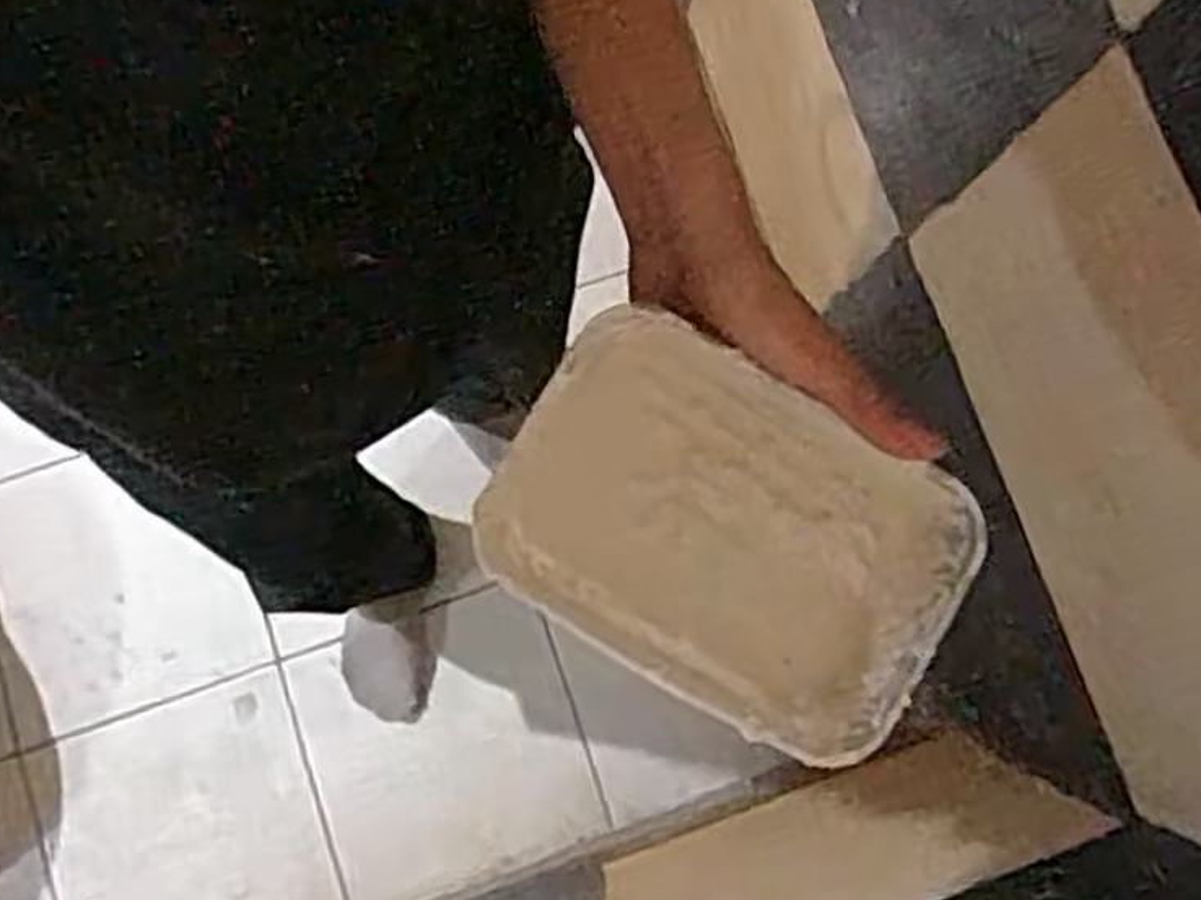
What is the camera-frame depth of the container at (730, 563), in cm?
49.5
